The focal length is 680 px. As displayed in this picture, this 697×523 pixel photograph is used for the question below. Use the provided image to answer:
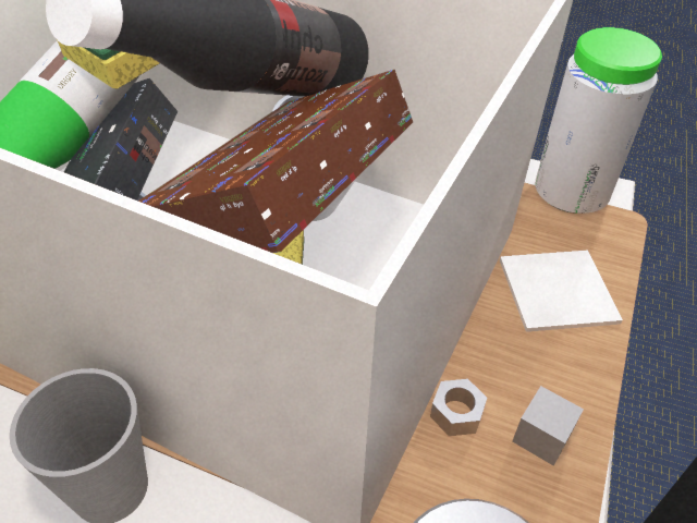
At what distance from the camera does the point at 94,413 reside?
40.6 cm

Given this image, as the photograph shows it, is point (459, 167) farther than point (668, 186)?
No

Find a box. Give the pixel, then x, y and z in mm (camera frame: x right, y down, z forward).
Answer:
[289, 163], at (-29, -48, 331)

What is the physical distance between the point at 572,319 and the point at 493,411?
10.4 centimetres

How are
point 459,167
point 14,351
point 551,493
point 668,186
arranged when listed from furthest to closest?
point 668,186
point 14,351
point 551,493
point 459,167

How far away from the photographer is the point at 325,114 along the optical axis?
382 millimetres

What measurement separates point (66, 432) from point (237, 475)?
0.104 m

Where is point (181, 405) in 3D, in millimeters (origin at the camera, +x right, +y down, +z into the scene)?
(-94, 81, 382)

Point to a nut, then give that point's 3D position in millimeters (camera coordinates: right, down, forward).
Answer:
[463,396], at (78, 91, 462)

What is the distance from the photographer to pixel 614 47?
0.516 m

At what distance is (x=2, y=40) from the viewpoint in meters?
0.525

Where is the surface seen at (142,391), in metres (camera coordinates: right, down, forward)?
(-0.120, 0.076, 0.395)

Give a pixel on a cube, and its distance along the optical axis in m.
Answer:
(547,425), 0.423 m

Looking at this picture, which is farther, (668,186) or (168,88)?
(668,186)

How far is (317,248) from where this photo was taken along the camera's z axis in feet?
1.848

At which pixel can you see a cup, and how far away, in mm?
(81, 436), 413 mm

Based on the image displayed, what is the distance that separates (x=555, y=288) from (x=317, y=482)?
0.267 metres

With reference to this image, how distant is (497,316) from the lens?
52.1cm

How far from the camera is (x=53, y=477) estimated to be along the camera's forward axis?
1.122ft

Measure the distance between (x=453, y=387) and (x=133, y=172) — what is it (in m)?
0.281

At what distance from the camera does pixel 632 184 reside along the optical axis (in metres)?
0.636
